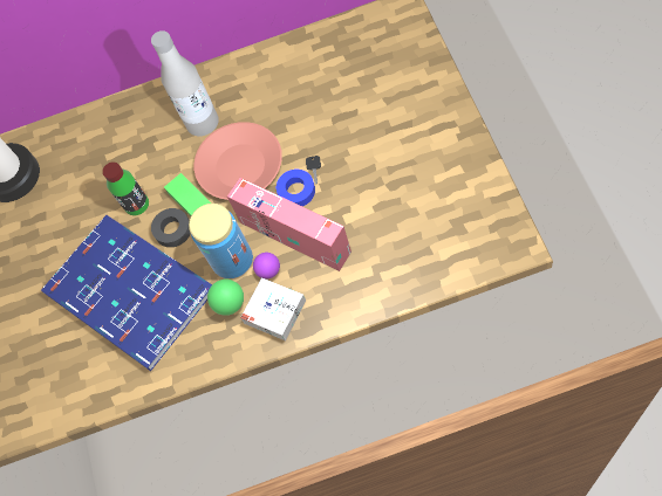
What depth would a depth sensor at the camera report for the ball near (266, 266)?
1.37 m
the camera and the box near (289, 224) less than 2 m apart? (Y/N)
Y
What distance is the point at (156, 233) from the camera at?
1.45 m
depth of the point at (216, 164)
1.50 m
Camera distance of the point at (464, 185)?
1.42 m
